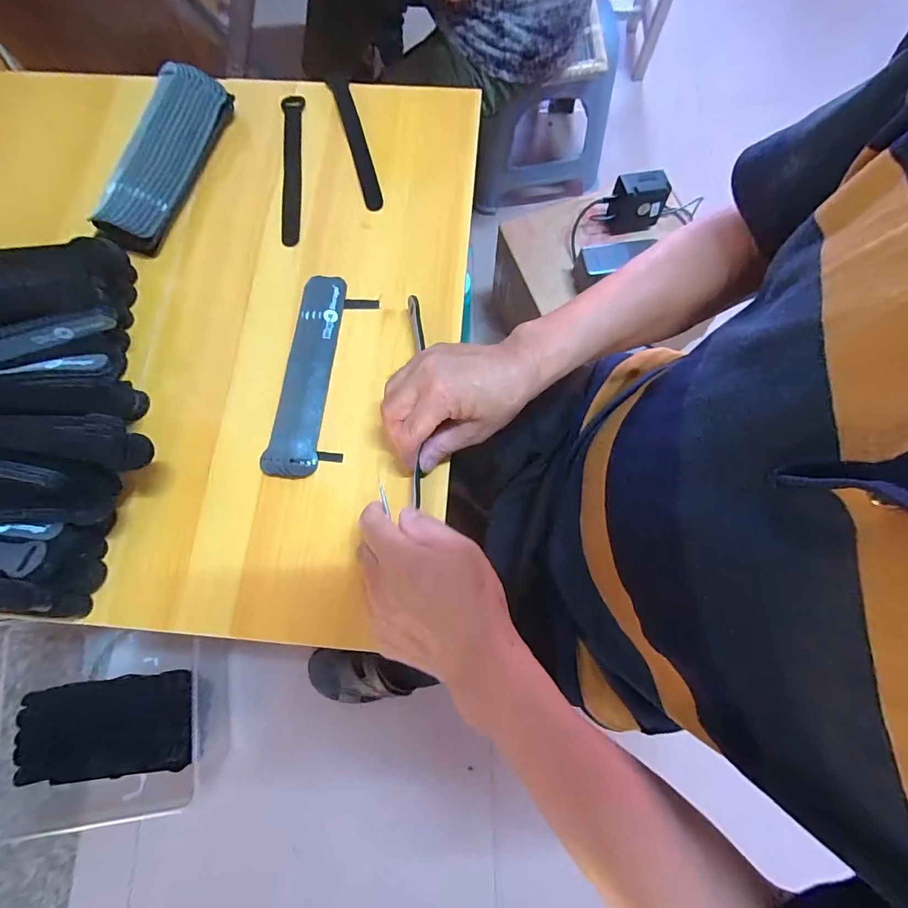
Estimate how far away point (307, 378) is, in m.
0.411
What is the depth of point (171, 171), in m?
0.438
